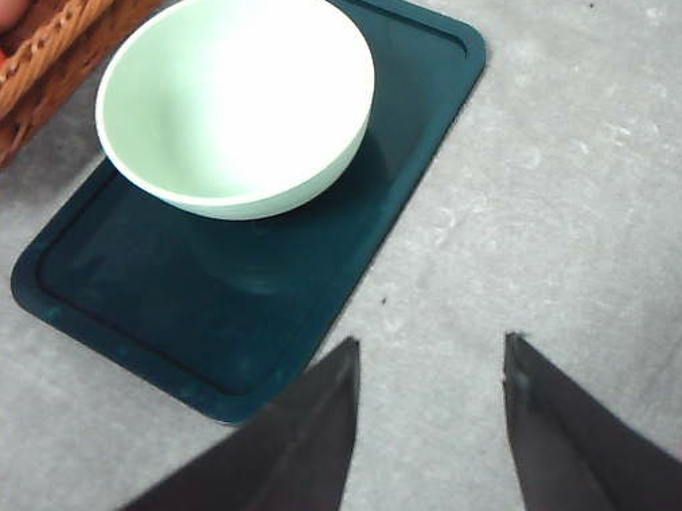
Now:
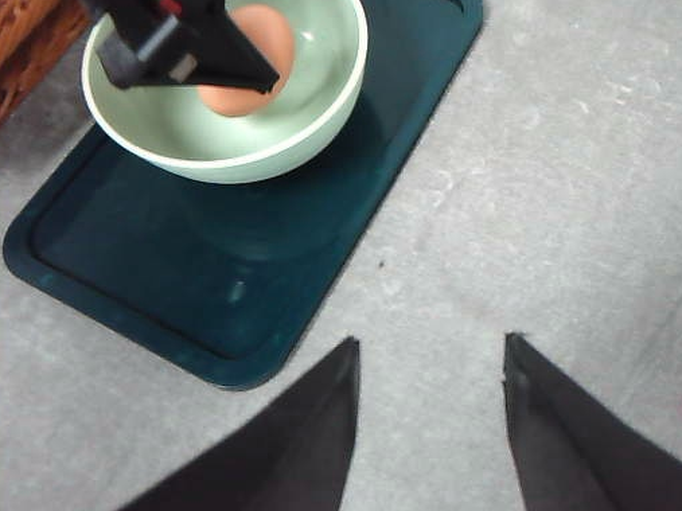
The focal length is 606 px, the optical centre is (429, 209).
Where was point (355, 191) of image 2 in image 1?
[359, 228]
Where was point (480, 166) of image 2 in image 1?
[482, 204]
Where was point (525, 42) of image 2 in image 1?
[526, 84]
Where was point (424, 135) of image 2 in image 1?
[427, 173]
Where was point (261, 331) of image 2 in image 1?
[263, 367]
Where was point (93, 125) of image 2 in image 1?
[104, 159]
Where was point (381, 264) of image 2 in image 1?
[383, 300]
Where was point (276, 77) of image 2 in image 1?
moved
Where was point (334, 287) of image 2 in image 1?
[336, 323]
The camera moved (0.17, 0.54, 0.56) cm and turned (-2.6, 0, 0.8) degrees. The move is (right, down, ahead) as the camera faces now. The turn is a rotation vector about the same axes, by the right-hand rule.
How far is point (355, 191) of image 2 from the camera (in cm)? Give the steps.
In image 1: (359, 228)
Lens distortion: small
With the camera's turn undone = (359, 228) rotated by (2.6, 0, -0.8) degrees = (359, 201)
Parallax in y = 201 - 191 = 10 px
Pixels from centre = 201 - 209 = -8 px
Depth = (focal length * move down - pixels from centre * move ahead) / parallax = (606 * 0.54 - (-8) * 0.56) / 10 = (327.24 - (-4.48)) / 10 = 331.72 / 10 = 33.2 cm
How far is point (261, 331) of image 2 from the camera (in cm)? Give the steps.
In image 1: (263, 367)
Lens distortion: small
With the camera's turn undone = (263, 367) rotated by (2.6, 0, -0.8) degrees = (267, 340)
Parallax in y = 340 - 331 = 9 px, too small to triangulate
Depth by eye: about 29.2 cm
